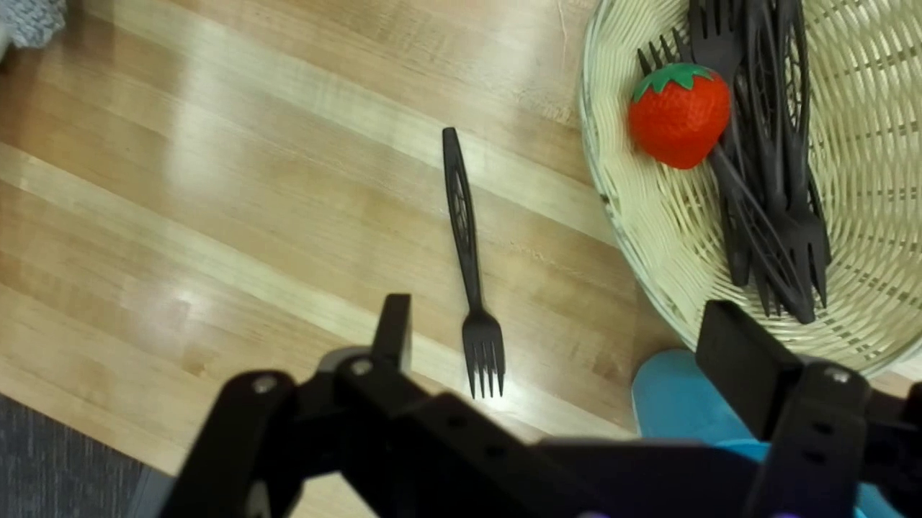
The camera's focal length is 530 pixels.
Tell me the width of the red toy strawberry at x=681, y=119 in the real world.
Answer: 4.5cm
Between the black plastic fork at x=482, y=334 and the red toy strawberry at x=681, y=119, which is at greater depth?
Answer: The black plastic fork
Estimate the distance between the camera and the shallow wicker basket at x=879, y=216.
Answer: 28.1cm
